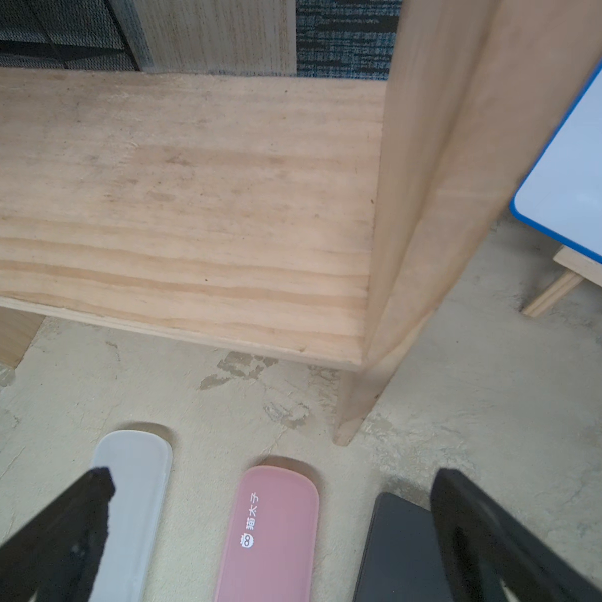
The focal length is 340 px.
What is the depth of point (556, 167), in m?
0.305
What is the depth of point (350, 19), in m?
0.408
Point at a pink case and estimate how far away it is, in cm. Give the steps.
Pixel: (273, 523)
Edge pixels: (228, 532), (314, 541)
Span in the image = √((314 - 228)² + (541 - 532)²) = 86 px
Physical span ≈ 7.8 cm
Depth = focal length × physical span / span in the image = 340 × 7.8 / 86 = 30.8 cm
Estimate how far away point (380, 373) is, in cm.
14.9
